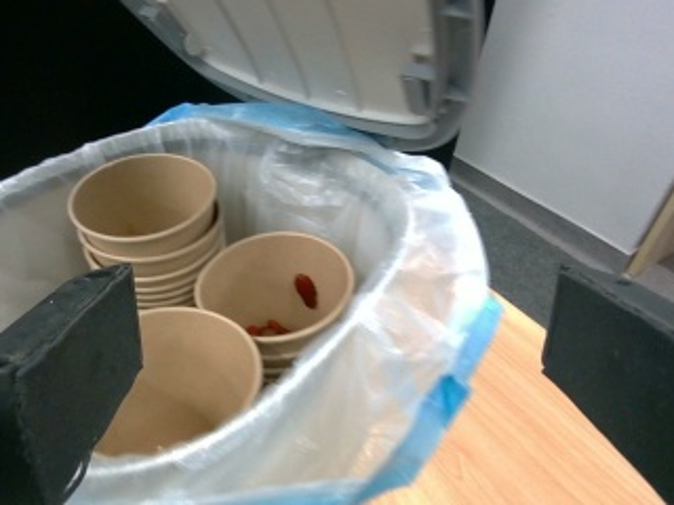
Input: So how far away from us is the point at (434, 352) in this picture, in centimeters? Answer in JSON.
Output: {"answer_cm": 17.3}
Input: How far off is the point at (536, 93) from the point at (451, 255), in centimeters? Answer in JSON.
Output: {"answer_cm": 149.5}
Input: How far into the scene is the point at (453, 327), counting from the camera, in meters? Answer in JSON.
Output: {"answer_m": 0.183}
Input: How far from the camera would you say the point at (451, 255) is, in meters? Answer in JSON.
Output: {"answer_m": 0.201}
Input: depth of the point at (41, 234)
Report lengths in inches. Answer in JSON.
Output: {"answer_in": 9.3}
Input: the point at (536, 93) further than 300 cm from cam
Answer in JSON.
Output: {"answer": false}
